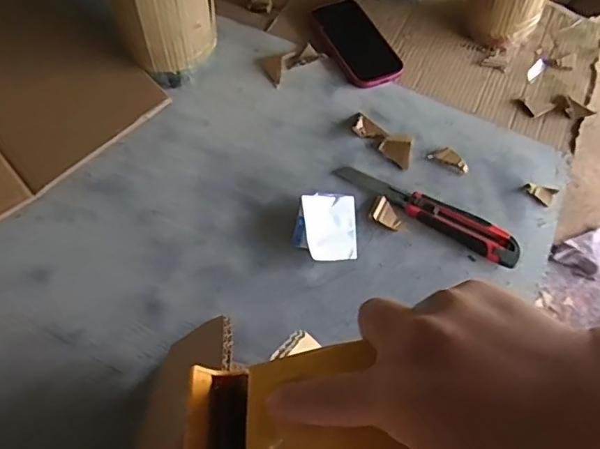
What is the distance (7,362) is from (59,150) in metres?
0.255

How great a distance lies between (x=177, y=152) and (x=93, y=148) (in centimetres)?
10.1

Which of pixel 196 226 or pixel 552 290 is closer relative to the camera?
pixel 196 226

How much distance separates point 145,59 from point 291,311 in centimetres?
35.5

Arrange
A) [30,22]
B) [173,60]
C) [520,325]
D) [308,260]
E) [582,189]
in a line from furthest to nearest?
[582,189] > [30,22] > [173,60] > [308,260] > [520,325]

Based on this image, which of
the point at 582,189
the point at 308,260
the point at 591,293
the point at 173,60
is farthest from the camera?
the point at 582,189

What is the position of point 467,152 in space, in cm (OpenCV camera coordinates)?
(21.0, -9.1, 67.8)

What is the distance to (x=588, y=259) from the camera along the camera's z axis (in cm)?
144.6

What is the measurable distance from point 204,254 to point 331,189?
0.553 feet

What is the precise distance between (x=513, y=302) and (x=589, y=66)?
2.232 feet

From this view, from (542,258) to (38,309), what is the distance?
1.806ft

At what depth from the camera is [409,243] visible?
2.000 ft

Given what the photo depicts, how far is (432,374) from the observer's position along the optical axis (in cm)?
18.7

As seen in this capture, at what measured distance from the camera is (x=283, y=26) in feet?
2.536

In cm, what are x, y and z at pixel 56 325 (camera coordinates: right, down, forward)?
(-25.2, 10.5, 55.6)

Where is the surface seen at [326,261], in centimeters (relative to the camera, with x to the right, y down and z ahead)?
(2.9, 4.1, 59.5)

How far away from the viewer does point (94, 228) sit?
61.5 centimetres

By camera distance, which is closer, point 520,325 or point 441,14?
point 520,325

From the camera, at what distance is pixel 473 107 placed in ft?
2.360

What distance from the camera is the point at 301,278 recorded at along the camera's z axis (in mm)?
591

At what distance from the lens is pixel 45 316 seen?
0.559 m

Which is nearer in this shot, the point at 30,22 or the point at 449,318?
the point at 449,318

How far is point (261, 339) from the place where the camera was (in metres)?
0.563
